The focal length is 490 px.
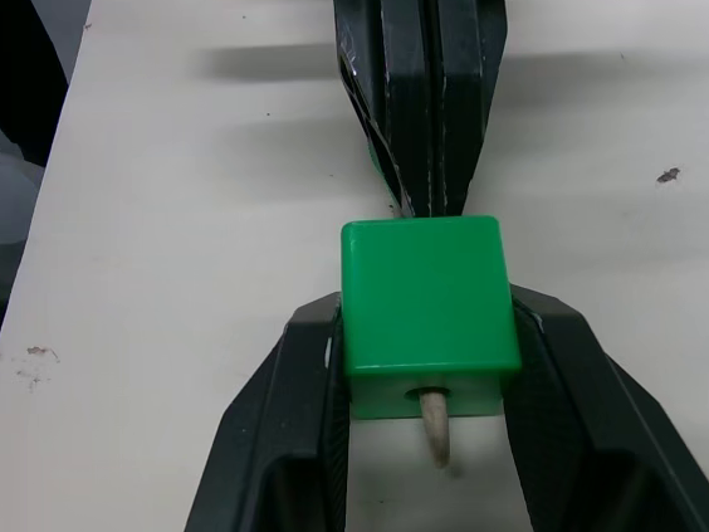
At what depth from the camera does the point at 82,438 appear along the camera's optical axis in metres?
0.097

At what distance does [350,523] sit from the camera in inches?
3.33

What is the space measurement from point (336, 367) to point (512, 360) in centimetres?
2.7

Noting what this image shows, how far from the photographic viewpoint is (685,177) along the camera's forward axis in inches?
4.67

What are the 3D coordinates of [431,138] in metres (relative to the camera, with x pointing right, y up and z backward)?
(0.015, 0.024, -0.092)

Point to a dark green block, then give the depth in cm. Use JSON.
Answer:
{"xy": [429, 302], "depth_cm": 7.9}

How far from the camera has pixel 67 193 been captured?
0.417 ft

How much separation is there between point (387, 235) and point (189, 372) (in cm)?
5.1

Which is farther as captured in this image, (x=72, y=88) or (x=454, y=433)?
(x=72, y=88)

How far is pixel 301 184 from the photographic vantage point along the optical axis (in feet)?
0.404

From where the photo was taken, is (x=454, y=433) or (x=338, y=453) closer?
(x=338, y=453)

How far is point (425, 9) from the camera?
0.093 metres

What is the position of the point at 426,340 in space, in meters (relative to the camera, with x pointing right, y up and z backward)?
(0.011, -0.011, -0.076)

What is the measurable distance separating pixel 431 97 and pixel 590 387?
58 millimetres

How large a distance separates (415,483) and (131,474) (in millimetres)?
53

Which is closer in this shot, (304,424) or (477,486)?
(304,424)

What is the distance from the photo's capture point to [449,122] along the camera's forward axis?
0.091 meters

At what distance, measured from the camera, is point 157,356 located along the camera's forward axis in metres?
0.105
